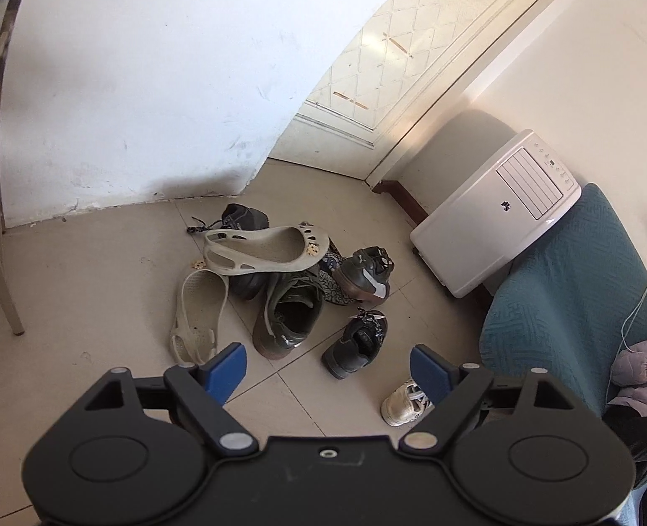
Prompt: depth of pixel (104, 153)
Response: about 0.430 meters

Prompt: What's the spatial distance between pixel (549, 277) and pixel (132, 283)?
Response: about 1.294 meters

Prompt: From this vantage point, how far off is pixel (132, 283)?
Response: about 0.477 meters

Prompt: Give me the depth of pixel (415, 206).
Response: about 1.492 meters

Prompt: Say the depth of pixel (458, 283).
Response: about 1.143 meters

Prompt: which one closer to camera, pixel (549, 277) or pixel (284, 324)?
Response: pixel (284, 324)

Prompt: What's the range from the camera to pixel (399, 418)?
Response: about 0.609 meters

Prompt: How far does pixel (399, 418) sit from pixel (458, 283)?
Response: about 0.695 meters

